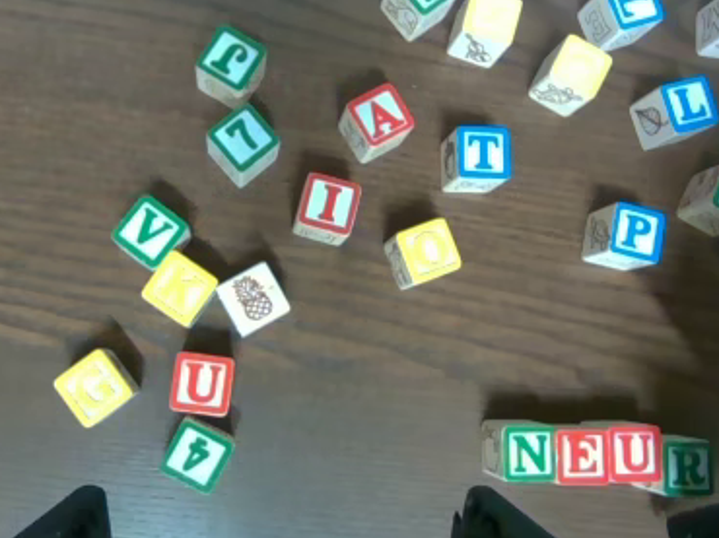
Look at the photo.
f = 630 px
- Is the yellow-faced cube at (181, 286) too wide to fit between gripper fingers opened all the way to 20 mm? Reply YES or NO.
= YES
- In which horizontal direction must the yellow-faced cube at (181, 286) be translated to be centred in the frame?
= right
